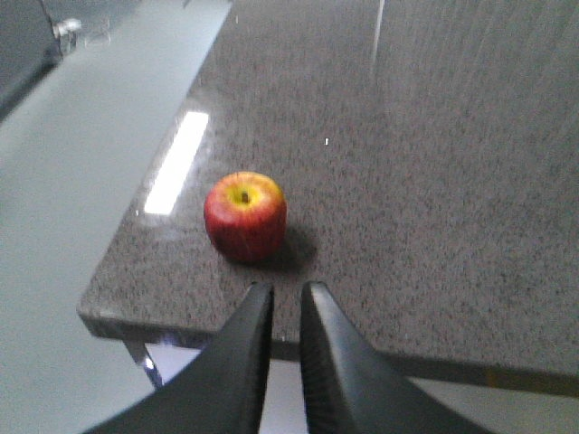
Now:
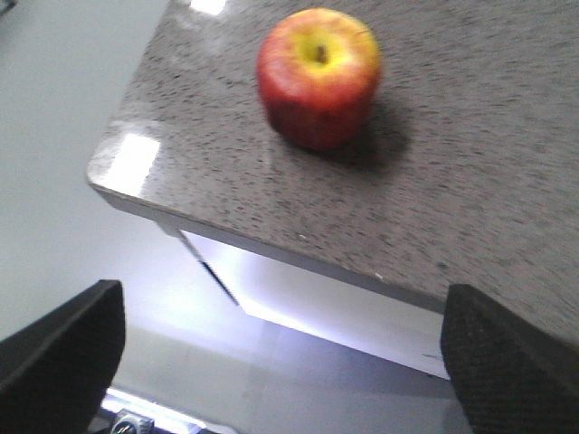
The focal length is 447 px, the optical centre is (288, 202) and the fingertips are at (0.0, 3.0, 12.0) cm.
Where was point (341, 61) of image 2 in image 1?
[258, 199]
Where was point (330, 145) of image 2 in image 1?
[259, 255]
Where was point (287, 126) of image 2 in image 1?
[227, 246]
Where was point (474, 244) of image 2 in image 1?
[371, 308]
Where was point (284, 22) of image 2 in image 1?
[219, 182]
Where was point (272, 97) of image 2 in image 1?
[215, 226]
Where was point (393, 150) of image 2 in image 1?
[307, 256]
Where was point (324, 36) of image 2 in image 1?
[245, 187]
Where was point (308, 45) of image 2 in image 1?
[235, 193]
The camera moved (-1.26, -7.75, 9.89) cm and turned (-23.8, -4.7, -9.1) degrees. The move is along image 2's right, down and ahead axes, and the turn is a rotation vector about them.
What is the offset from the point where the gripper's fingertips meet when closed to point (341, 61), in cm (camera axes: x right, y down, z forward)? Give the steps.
Same point in image 1: (258, 199)
Lens distortion: small
With the camera's turn undone = (258, 199) rotated by (23.8, 4.7, 9.1) degrees = (311, 0)
Parallax in y = 0 - 61 = -61 px
Pixels from centre = 0 - 202 = -202 px
Depth = (focal length · move down - pixels from centre · move ahead) / parallax = (447 · (-7.75) - (-202) · 9.89) / (-61) = (-3464.25 - (-1997.78)) / (-61) = -1466.47 / (-61) = 24.0 cm
Right of the camera = (x - centre x) · depth / focal length = (341 - 288) · 24.0 / 447 = 2.8 cm
Down from the camera = (y - centre y) · depth / focal length = (61 - 202) · 24.0 / 447 = -7.6 cm
From the fingertips = (right, down, depth) - fingertips = (2.8, -7.6, 24.0) - (0.0, 3.0, 12.0) = (2.8, -10.6, 12.0) cm
Between the fingers? no
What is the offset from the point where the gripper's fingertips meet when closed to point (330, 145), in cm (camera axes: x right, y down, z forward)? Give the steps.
Same point in image 1: (259, 255)
Lens distortion: small
With the camera's turn undone = (259, 255) rotated by (23.8, 4.7, 9.1) degrees = (303, 63)
Parallax in y = 63 - 145 = -82 px
Pixels from centre = 63 - 202 = -139 px
Depth = (focal length · move down - pixels from centre · move ahead) / parallax = (447 · (-7.75) - (-139) · 9.89) / (-82) = (-3464.25 - (-1374.71)) / (-82) = -2089.54 / (-82) = 25.5 cm
Right of the camera = (x - centre x) · depth / focal length = (330 - 288) · 25.5 / 447 = 2.4 cm
Down from the camera = (y - centre y) · depth / focal length = (145 - 202) · 25.5 / 447 = -3.3 cm
From the fingertips = (right, down, depth) - fingertips = (2.4, -3.3, 25.5) - (0.0, 3.0, 12.0) = (2.4, -6.3, 13.5) cm
Between the fingers? no
